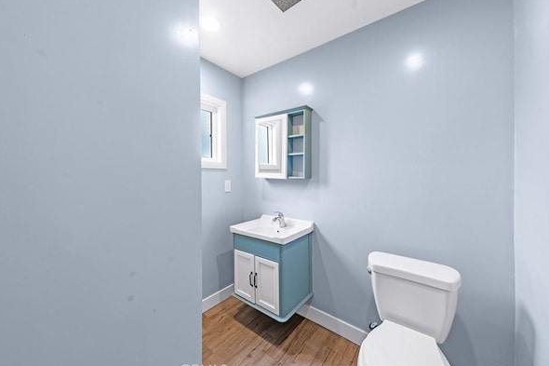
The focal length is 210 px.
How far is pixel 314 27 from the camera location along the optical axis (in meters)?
1.58

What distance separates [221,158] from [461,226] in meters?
1.94

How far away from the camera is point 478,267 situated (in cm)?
124

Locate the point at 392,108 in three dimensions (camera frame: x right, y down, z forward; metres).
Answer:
(0.83, -0.53, 1.48)

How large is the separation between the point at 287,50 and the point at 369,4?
707 millimetres

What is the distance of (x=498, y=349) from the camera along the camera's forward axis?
1.20m

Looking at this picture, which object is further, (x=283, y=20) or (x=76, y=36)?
(x=283, y=20)

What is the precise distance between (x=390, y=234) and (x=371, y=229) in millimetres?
123

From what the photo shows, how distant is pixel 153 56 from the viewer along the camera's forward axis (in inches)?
18.3

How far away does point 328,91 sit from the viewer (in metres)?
1.75

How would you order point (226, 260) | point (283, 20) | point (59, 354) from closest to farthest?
point (59, 354) < point (283, 20) < point (226, 260)

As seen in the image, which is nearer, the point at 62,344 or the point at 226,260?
the point at 62,344

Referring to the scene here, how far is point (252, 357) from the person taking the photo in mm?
1494

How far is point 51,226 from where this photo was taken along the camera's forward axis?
13.5 inches

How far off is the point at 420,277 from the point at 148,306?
1.33 m

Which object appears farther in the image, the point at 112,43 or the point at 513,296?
the point at 513,296

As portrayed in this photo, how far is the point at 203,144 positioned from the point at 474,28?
212cm

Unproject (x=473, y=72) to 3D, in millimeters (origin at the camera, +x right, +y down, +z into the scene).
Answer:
(1153, -647, 1228)

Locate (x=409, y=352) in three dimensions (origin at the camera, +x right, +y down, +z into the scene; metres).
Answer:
(0.67, 0.84, 1.06)

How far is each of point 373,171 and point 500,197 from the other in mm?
660

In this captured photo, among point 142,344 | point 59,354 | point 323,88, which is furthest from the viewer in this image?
point 323,88

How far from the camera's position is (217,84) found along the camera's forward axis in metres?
2.07

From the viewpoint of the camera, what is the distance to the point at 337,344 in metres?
1.63
